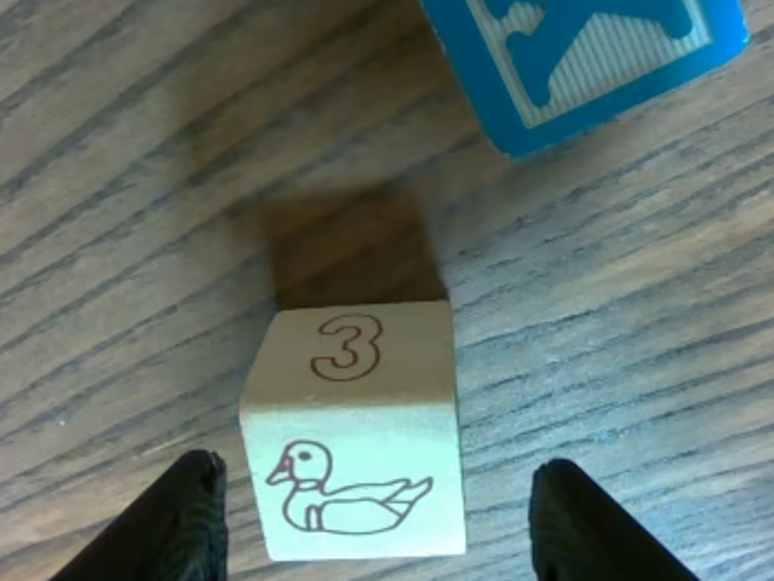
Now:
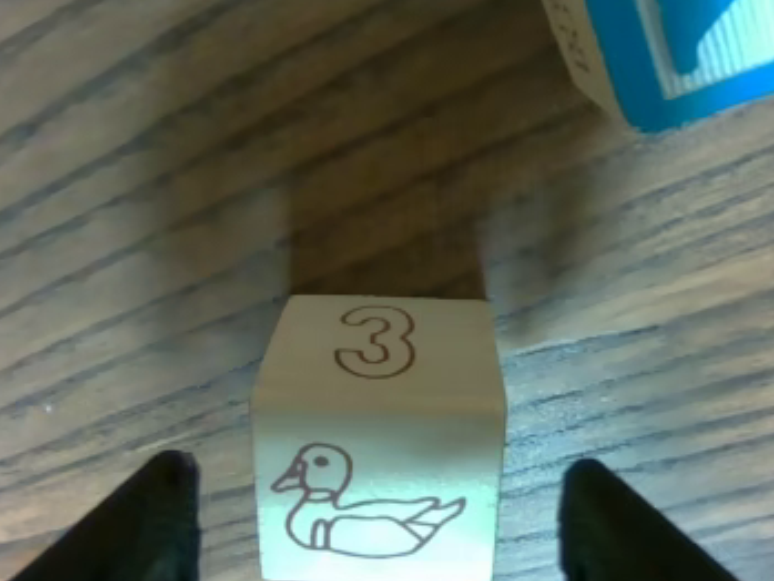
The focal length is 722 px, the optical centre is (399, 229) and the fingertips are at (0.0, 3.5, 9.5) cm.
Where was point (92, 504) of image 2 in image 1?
[117, 504]
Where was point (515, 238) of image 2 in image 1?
[453, 242]
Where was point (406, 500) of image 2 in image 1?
[382, 482]
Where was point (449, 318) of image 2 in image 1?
[412, 320]
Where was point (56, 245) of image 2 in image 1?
[53, 280]
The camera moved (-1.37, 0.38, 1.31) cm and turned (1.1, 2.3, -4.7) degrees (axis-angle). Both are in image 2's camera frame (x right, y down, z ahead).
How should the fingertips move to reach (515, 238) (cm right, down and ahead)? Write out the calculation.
Match in image 1: (453, 242)
Lens distortion: small
Without the rotation = (453, 242) rotated by (-1.1, -2.3, 4.7) degrees = (422, 259)
Parallax in x = 422 - 515 = -93 px
Pixels from centre = 422 - 399 = 23 px
Depth = (focal length * move right - pixels from centre * move ahead) / parallax = (722 * (-1.37) - 23 * 1.31) / (-93) = (-989.14 - 30.13) / (-93) = -1019.27 / (-93) = 11.0 cm
Right of the camera = (x - centre x) * depth / focal length = (515 - 399) * 11.0 / 722 = 1.8 cm
Down from the camera = (y - centre y) * depth / focal length = (238 - 229) * 11.0 / 722 = 0.1 cm
From the fingertips = (right, down, depth) - fingertips = (1.8, 0.1, 11.0) - (0.0, 3.5, 9.5) = (1.8, -3.4, 1.5) cm
Between the fingers? no
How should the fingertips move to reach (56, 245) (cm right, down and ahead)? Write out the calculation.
Match in image 1: (53, 280)
Lens distortion: small
Without the rotation = (53, 280) rotated by (-1.1, -2.3, 4.7) degrees = (13, 265)
Parallax in x = 13 - 56 = -43 px
Pixels from centre = 13 - 399 = -386 px
Depth = (focal length * move right - pixels from centre * move ahead) / parallax = (722 * (-1.37) - (-386) * 1.31) / (-43) = (-989.14 - (-505.66)) / (-43) = -483.48 / (-43) = 11.2 cm
Right of the camera = (x - centre x) * depth / focal length = (56 - 399) * 11.2 / 722 = -5.3 cm
Down from the camera = (y - centre y) * depth / focal length = (245 - 229) * 11.2 / 722 = 0.2 cm
From the fingertips = (right, down, depth) - fingertips = (-5.3, 0.2, 11.2) - (0.0, 3.5, 9.5) = (-5.3, -3.3, 1.7) cm
Between the fingers? no
